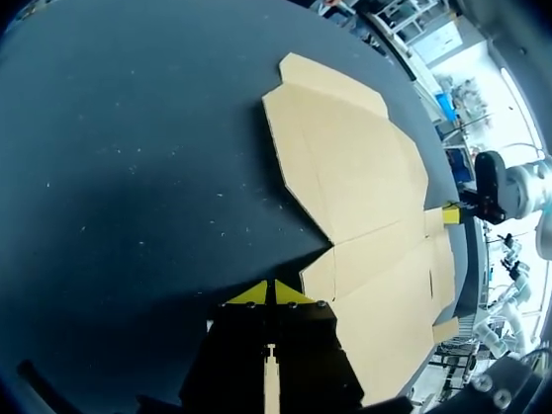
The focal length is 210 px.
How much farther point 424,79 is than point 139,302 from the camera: 0.959 m.
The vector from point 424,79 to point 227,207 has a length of 1.759 m.
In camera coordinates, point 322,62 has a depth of 0.209 m.
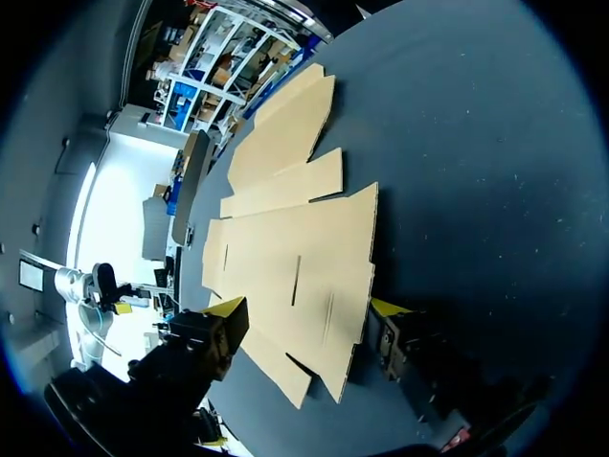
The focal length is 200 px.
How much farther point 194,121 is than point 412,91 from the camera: 2.573 m.
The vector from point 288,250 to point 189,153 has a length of 2.424 m.
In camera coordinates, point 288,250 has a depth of 0.188 m.
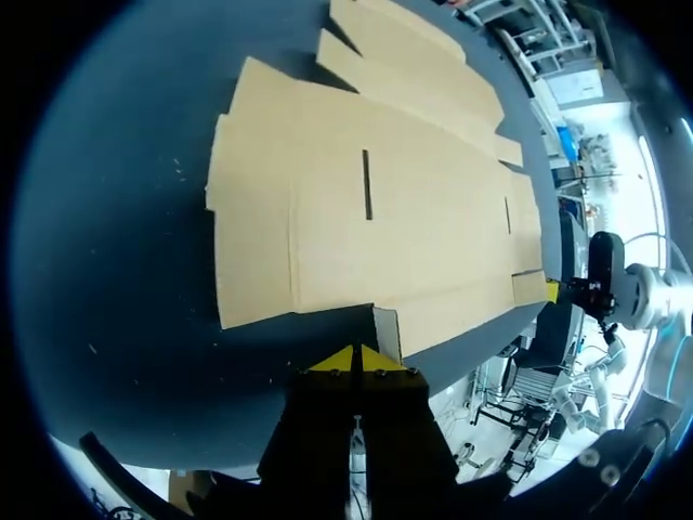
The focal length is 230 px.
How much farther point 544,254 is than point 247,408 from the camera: 0.221 m.
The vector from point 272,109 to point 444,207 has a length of 0.135 m.
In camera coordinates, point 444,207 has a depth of 0.159 m.
